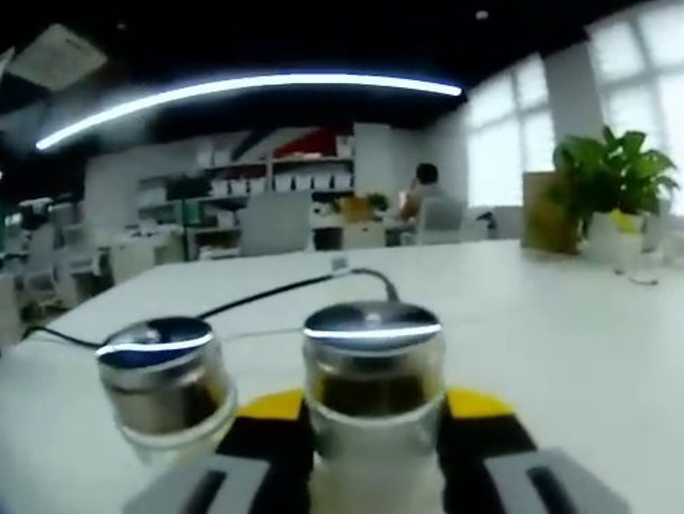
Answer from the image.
range delta the spot at (483, 86) minus the spot at (263, 229) - 1.48m
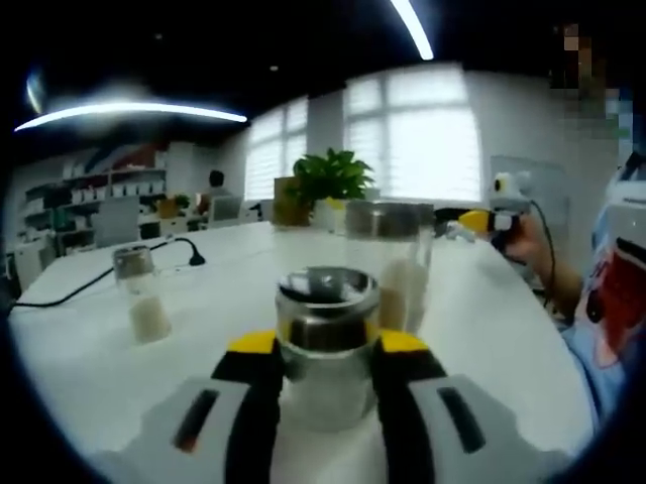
range delta the spot at (435, 140) minus the spot at (328, 239) - 1.27m
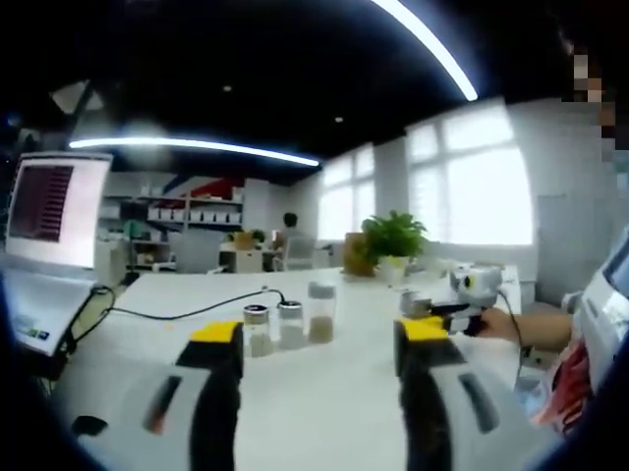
range delta the spot at (335, 216) minus the spot at (258, 288) - 3.40m
